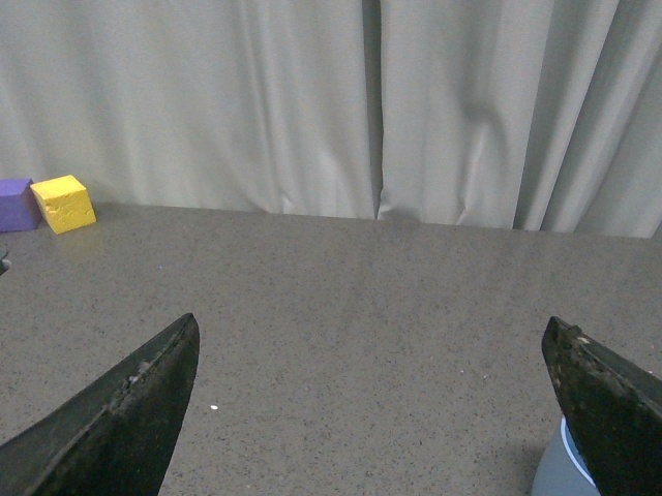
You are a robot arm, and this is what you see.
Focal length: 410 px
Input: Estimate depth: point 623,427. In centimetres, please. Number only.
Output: 7.3
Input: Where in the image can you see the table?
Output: 342,299
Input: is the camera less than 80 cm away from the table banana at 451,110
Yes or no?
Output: not in this picture
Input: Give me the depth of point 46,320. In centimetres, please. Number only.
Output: 46.0
